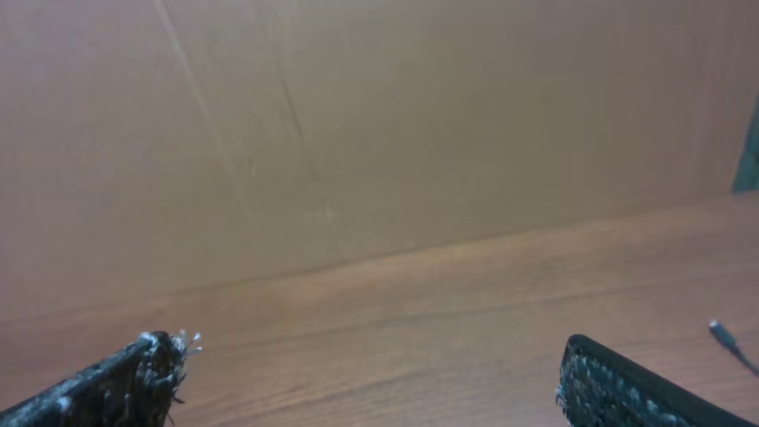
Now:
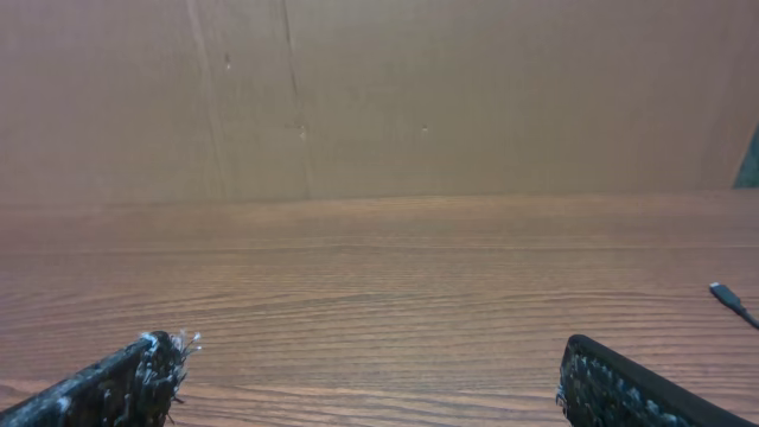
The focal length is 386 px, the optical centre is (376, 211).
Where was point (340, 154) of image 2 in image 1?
[365, 223]
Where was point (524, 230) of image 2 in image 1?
[542, 276]
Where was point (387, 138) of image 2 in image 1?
[404, 203]
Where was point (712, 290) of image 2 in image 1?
[711, 329]
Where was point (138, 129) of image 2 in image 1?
[185, 231]
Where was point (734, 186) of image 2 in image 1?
[734, 190]
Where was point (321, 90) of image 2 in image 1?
[339, 175]
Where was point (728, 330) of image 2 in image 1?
[726, 374]
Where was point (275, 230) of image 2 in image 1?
[324, 306]
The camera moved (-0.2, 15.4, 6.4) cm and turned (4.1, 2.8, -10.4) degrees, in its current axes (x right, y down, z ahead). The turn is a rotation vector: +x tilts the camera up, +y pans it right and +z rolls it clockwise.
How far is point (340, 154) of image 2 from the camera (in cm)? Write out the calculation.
Match in image 1: (365, 223)
Lens distortion: small
With the camera's turn undone = (365, 223) rotated by (-4.1, -2.8, 10.4) degrees = (342, 247)
Shift in y = 247 - 154 = 93 px
Pixels from centre = 247 - 211 = 36 px
Depth = (focal length * move down - pixels from centre * move ahead) / shift = (386 * 15.4 - 36 * 6.4) / 93 = (5944.4 - 230.4) / 93 = 5714 / 93 = 61.4 cm
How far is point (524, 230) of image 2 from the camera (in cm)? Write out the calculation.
Match in image 1: (542, 276)
Lens distortion: small
With the camera's turn undone = (542, 276) rotated by (-4.1, -2.8, 10.4) degrees = (506, 331)
Shift in y = 331 - 230 = 101 px
Pixels from centre = 331 - 211 = 120 px
Depth = (focal length * move down - pixels from centre * move ahead) / shift = (386 * 15.4 - 120 * 6.4) / 101 = (5944.4 - 768) / 101 = 5176.4 / 101 = 51.3 cm
